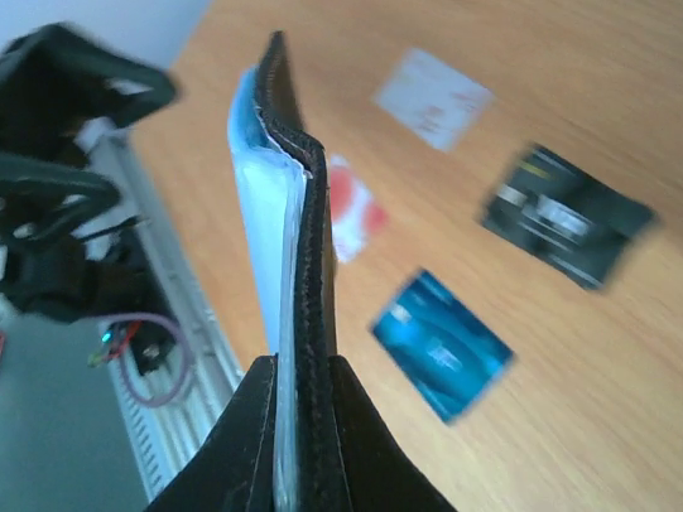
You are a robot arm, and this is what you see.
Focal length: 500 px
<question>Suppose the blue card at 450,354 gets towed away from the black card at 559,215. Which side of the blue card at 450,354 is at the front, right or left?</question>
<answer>left</answer>
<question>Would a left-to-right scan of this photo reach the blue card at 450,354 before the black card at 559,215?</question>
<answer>yes</answer>
